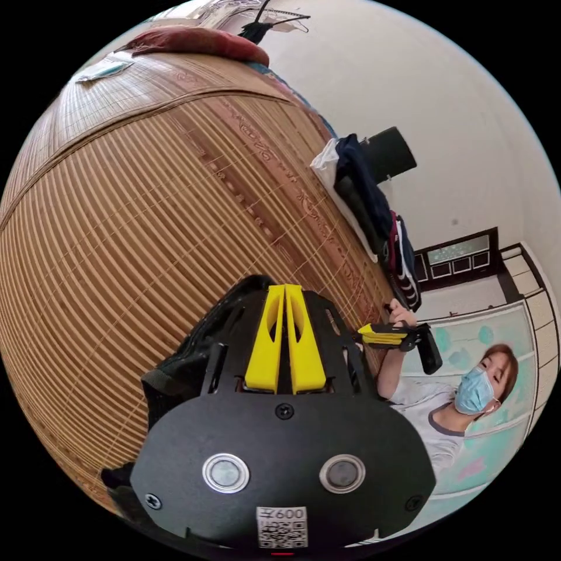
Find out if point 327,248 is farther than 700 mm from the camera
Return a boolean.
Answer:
False
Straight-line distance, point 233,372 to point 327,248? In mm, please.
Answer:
Approx. 318 mm
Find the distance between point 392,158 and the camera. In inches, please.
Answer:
Approx. 56.3 in
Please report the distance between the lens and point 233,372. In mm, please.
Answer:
Approx. 64 mm
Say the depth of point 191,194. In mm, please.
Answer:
Approx. 192 mm
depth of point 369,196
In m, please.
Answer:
Approx. 0.357 m
